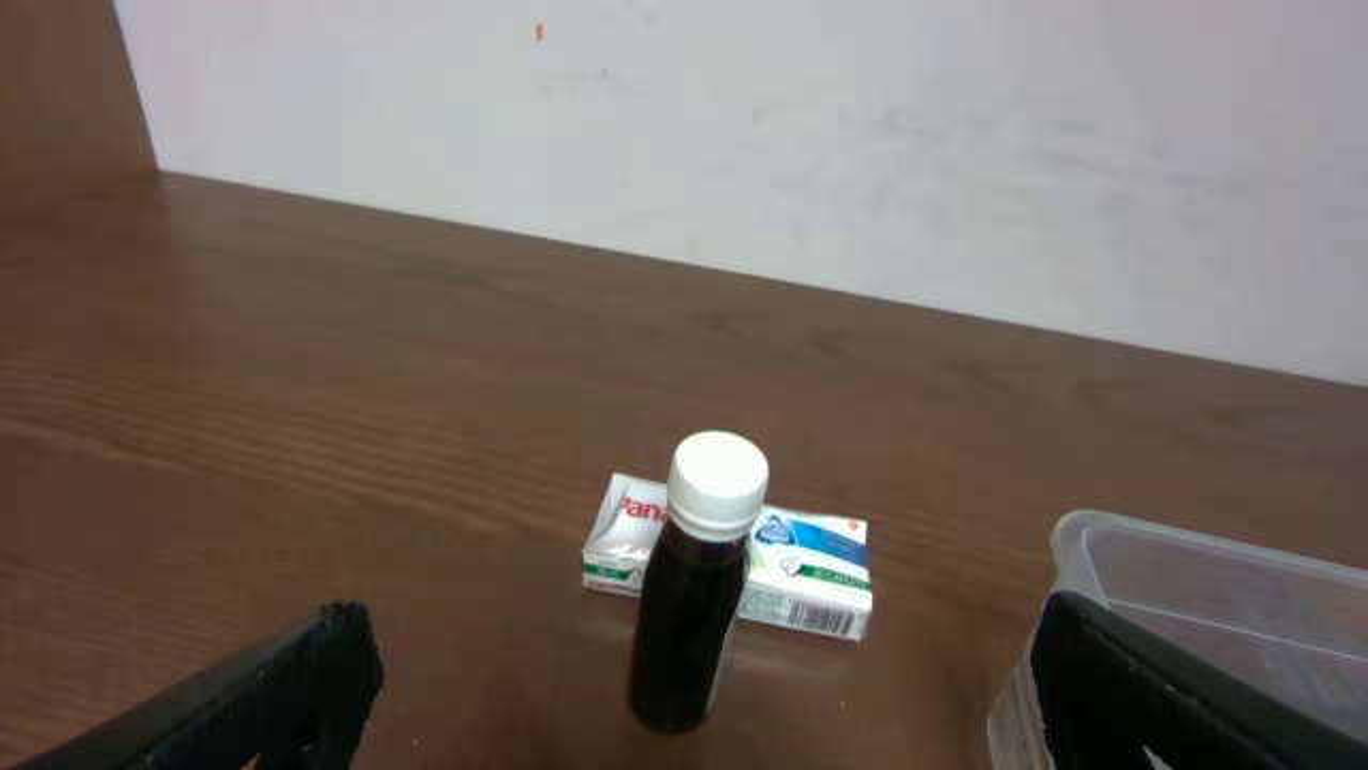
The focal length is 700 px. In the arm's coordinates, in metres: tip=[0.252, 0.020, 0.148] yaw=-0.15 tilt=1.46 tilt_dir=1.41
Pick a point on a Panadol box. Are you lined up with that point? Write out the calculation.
Panadol box: at (809, 591)
Where the gripper would land if lowered vertically: below the image
Error right in the image ≈ 0.071 m
Error up in the image ≈ 0.131 m
Image right, in the arm's axes = (cos(yaw), sin(yaw)) = (cos(-0.15), sin(-0.15)) = (0.989, -0.149)
Image up, in the arm's axes = (-sin(yaw), cos(yaw)) = (0.149, 0.989)
Move = error right × image right + error up × image up = 0.071 × (0.989, -0.149) + 0.131 × (0.149, 0.989) = (0.090, 0.119) m
Target = tip + move = (0.252, 0.020) + (0.090, 0.119) = (0.342, 0.139) m
Distance to move = √(0.090² + 0.119²) = 0.149 m
Lined up (within 0.02 m)? 0.149 ≥ 0.02, so no
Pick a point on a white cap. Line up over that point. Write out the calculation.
White cap: at (719, 471)
Where the gripper would land if lowered vertically: below the image
Error right in the image ≈ 0.018 m
Error up in the image ≈ 0.101 m
Image right, in the arm's axes = (cos(yaw), sin(yaw)) = (cos(-0.15), sin(-0.15)) = (0.989, -0.149)
Image up, in the arm's axes = (-sin(yaw), cos(yaw)) = (0.149, 0.989)
Move = error right × image right + error up × image up = 0.018 × (0.989, -0.149) + 0.101 × (0.149, 0.989) = (0.033, 0.097) m
Target = tip + move = (0.252, 0.020) + (0.033, 0.097) = (0.285, 0.117) m
Distance to move = √(0.033² + 0.097²) = 0.102 m
Lined up to begin with (within 0.02 m)? 0.102 ≥ 0.02, so no
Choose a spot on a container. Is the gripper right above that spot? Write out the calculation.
Container: at (1262, 608)
Where the gripper would land if lowered vertically: below the image
Error right in the image ≈ 0.221 m
Error up in the image ≈ 0.103 m
Image right, in the arm's axes = (cos(yaw), sin(yaw)) = (cos(-0.15), sin(-0.15)) = (0.989, -0.149)
Image up, in the arm's axes = (-sin(yaw), cos(yaw)) = (0.149, 0.989)
Move = error right × image right + error up × image up = 0.221 × (0.989, -0.149) + 0.103 × (0.149, 0.989) = (0.234, 0.069) m
Target = tip + move = (0.252, 0.020) + (0.234, 0.069) = (0.486, 0.089) m
Distance to move = √(0.234² + 0.069²) = 0.244 m
Lined up (within 0.02 m)? 0.244 ≥ 0.02, so no
